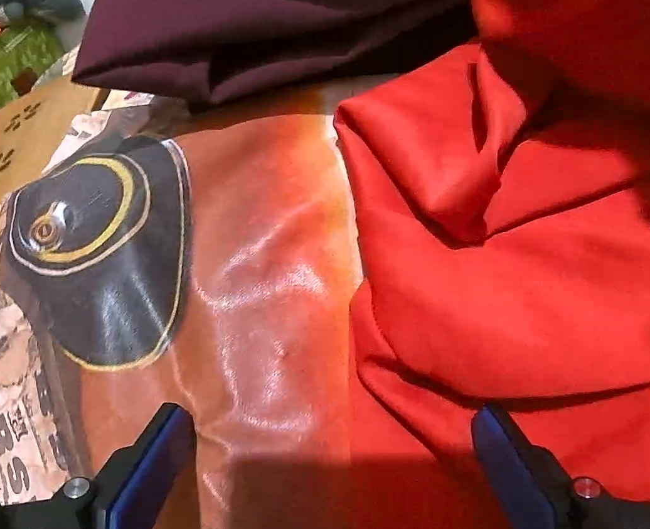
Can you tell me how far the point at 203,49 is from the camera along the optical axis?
13.6 centimetres

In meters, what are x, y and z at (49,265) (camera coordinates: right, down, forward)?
(-0.114, -0.003, 0.130)

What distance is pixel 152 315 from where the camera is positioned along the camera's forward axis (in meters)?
0.120

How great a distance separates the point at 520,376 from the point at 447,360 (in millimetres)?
22

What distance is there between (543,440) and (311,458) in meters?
0.069

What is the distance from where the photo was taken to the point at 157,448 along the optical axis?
82 mm

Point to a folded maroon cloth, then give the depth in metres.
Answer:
(283,13), 0.139 metres

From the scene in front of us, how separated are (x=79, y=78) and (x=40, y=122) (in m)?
0.453

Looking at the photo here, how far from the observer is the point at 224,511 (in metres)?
0.095

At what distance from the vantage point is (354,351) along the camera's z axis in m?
0.119

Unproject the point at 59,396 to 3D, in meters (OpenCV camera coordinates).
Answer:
(-0.102, 0.047, 0.116)

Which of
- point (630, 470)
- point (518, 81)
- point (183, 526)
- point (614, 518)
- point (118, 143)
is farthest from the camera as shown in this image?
point (118, 143)

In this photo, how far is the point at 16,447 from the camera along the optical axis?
0.419 ft

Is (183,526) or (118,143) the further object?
(118,143)

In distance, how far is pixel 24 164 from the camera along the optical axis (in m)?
0.361

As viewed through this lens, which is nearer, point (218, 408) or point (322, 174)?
point (218, 408)

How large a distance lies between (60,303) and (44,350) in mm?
22

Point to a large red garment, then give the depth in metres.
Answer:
(570, 288), 0.104 metres

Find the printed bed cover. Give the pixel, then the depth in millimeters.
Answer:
[245, 288], 129 millimeters

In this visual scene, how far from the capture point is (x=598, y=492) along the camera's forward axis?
57 mm
